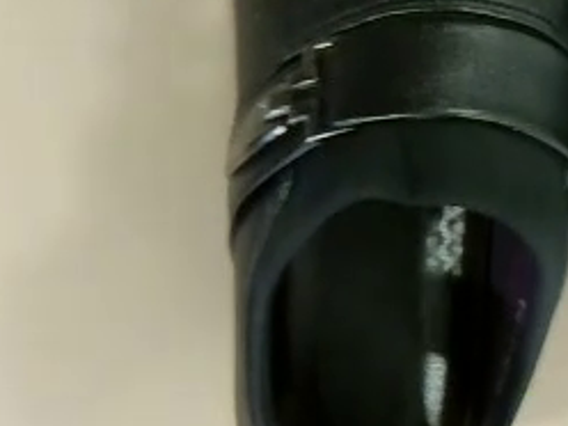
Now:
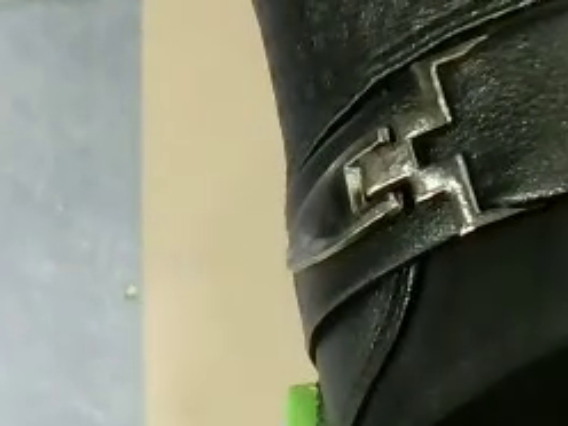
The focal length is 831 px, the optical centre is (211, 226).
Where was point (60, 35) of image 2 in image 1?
hidden
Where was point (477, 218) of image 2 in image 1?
moved
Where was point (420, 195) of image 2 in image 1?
moved
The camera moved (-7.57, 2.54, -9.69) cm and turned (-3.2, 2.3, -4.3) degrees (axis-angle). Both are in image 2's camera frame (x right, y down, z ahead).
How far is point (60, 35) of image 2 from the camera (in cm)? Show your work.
Same point in image 1: hidden, so can't triangulate
Depth by eye ~ 127.0 cm
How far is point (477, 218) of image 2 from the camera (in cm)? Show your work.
Same point in image 1: it moved, so can't triangulate
Depth by eye ~ 9.8 cm
